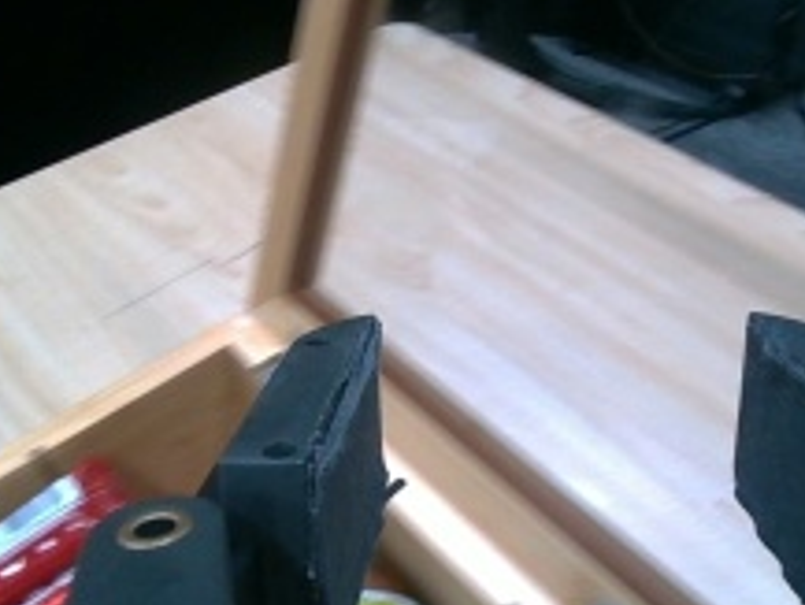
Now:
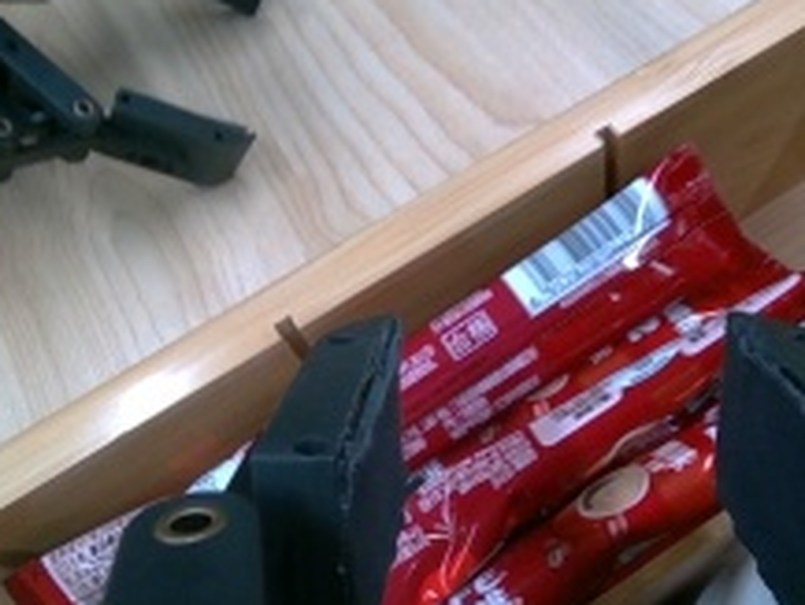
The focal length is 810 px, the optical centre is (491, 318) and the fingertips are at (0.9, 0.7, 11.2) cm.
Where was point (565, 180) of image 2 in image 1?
[6, 483]
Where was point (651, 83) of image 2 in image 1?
[73, 418]
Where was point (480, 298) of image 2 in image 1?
out of view
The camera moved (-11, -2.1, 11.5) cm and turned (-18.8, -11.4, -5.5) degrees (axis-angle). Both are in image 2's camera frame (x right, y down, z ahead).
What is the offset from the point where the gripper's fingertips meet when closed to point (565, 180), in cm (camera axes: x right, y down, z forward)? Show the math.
In image 1: (6, 483)
Lens distortion: small
Corrected for the turn = (6, 483) rotated by (18.8, 11.4, 5.5) degrees = (206, 176)
Parallax in x = 206 - 565 = -359 px
Pixels from centre = 206 - 491 = -285 px
Depth = (focal length · move right - pixels from centre · move ahead) / parallax = (810 · (-11) - (-285) · 11.5) / (-359) = (-8910 - (-3277.5)) / (-359) = -5632.5 / (-359) = 15.7 cm
Right of the camera = (x - centre x) · depth / focal length = (565 - 491) · 15.7 / 810 = 1.4 cm
Down from the camera = (y - centre y) · depth / focal length = (180 - 318) · 15.7 / 810 = -2.7 cm
Offset = (right, down, depth) - fingertips = (1.4, -2.7, 15.7) - (0.9, 0.7, 11.2) = (0.5, -3.4, 4.5) cm
If I closed now, would that point be between the fingertips? no
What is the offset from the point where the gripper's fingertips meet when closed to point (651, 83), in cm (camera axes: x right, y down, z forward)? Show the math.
In image 1: (73, 418)
Lens distortion: small
Corrected for the turn = (73, 418) rotated by (18.8, 11.4, 5.5) degrees = (260, 120)
Parallax in x = 260 - 651 = -391 px
Pixels from centre = 260 - 491 = -231 px
Depth = (focal length · move right - pixels from centre · move ahead) / parallax = (810 · (-11) - (-231) · 11.5) / (-391) = (-8910 - (-2656.5)) / (-391) = -6253.5 / (-391) = 16.0 cm
Right of the camera = (x - centre x) · depth / focal length = (651 - 491) · 16.0 / 810 = 3.2 cm
Down from the camera = (y - centre y) · depth / focal length = (83 - 318) · 16.0 / 810 = -4.6 cm
Offset = (right, down, depth) - fingertips = (3.2, -4.6, 16.0) - (0.9, 0.7, 11.2) = (2.3, -5.3, 4.8) cm
If I closed now, would that point be between the fingertips? no
